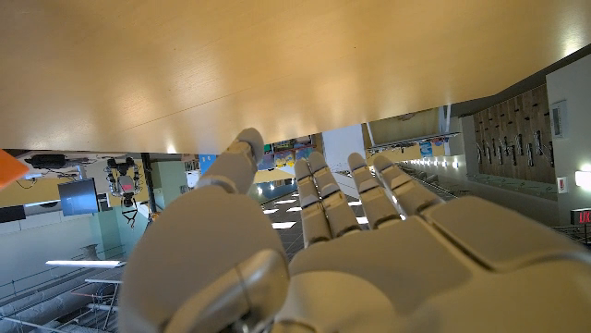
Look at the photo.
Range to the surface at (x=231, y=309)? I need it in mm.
approximately 67 mm

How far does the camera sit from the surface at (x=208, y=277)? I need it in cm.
approximately 6.8 cm

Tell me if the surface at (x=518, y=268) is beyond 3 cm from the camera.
yes

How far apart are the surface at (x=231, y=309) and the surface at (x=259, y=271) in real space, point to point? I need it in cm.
approximately 1.4 cm

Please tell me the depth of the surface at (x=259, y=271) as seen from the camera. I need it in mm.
approximately 69 mm

